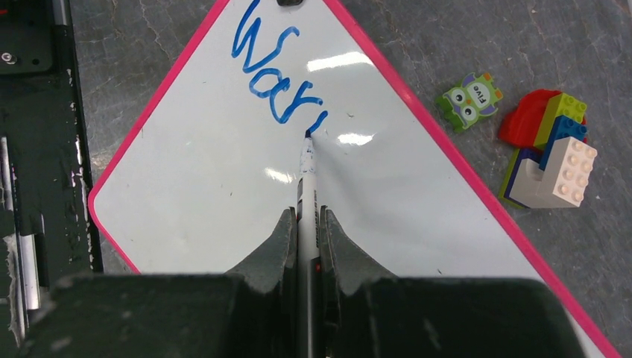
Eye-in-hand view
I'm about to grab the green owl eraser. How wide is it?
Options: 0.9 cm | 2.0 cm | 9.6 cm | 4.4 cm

4.4 cm

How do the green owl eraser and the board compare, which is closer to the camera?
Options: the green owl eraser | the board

the board

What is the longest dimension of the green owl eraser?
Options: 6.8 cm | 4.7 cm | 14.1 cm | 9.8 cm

6.8 cm

